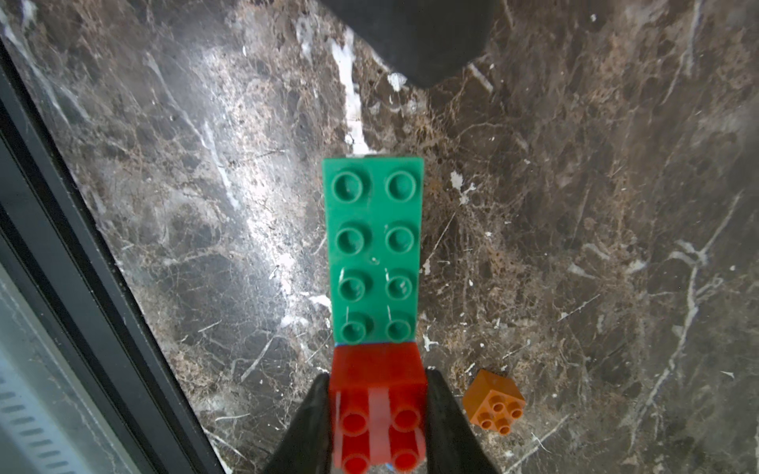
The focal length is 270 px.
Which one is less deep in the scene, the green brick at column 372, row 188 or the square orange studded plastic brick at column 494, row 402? The green brick is closer.
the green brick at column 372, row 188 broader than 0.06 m no
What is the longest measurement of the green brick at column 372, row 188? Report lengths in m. Probably 0.061 m.
